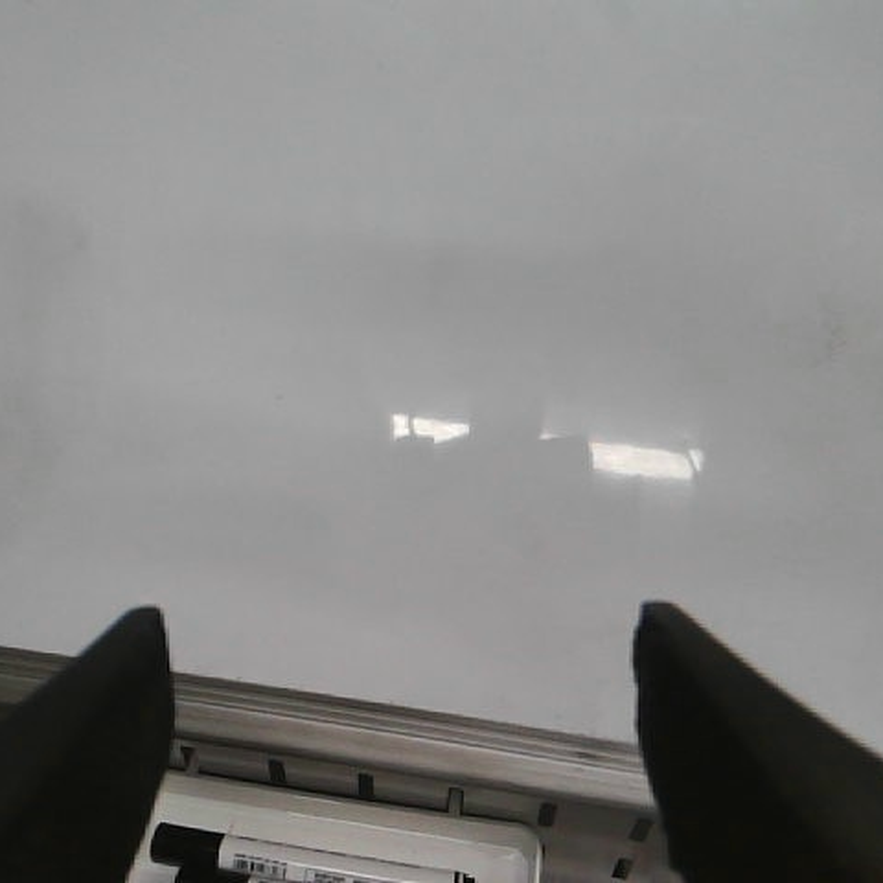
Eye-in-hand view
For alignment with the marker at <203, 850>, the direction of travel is left.
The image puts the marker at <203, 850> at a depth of forty centimetres.
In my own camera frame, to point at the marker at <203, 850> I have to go down.
